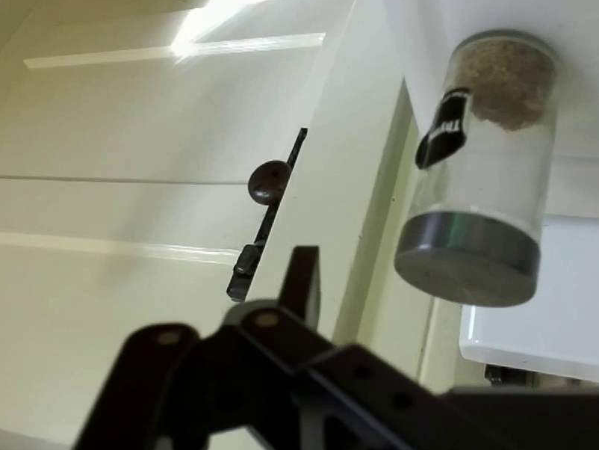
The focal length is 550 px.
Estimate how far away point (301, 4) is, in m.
0.944
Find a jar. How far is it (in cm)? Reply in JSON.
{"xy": [495, 154], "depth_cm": 17.6}
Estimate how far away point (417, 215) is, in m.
0.172
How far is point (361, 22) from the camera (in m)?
0.646
